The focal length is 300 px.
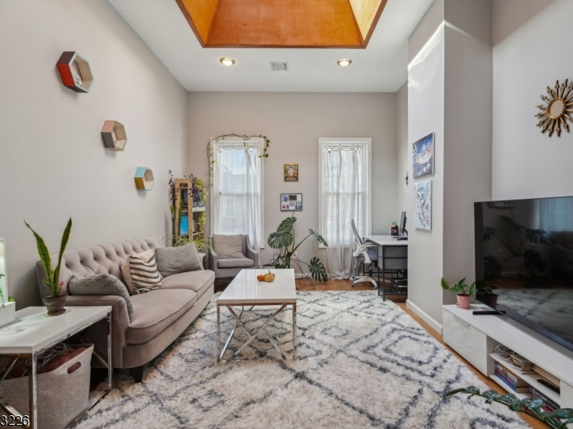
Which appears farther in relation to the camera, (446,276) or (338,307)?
(338,307)

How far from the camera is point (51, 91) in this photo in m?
2.29

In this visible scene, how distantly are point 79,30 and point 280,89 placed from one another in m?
3.02

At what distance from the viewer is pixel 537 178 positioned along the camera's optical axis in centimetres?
210

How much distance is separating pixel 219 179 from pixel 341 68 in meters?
2.56

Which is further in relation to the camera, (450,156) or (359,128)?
(359,128)

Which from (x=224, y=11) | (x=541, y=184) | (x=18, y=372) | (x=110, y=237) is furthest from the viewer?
(x=224, y=11)

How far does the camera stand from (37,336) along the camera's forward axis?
1552mm

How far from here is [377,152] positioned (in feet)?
17.0

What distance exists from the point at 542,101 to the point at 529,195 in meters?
0.66

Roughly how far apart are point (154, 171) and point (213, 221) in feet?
4.79

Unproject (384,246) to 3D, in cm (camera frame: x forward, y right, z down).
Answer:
(381, 125, 41)

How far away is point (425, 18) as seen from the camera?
301cm

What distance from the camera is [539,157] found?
6.83ft

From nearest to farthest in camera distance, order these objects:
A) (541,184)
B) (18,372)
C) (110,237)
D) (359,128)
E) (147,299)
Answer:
(18,372), (541,184), (147,299), (110,237), (359,128)

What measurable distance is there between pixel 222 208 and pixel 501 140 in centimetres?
397

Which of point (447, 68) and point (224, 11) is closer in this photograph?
point (447, 68)

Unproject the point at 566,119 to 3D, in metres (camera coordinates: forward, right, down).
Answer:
(1.87, 1.78, -0.60)

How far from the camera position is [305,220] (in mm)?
5186

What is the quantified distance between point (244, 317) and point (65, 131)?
91.8 inches

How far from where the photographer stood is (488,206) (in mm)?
2217

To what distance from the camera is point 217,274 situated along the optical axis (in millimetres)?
4379

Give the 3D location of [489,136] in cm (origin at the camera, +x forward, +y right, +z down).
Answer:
(262, 179, -69)
